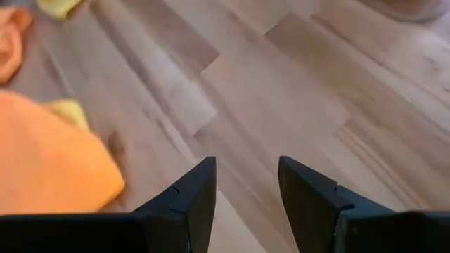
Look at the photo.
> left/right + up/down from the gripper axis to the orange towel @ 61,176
17.1 cm to the left / 6.4 cm down
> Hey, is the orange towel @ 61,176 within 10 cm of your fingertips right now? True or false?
False
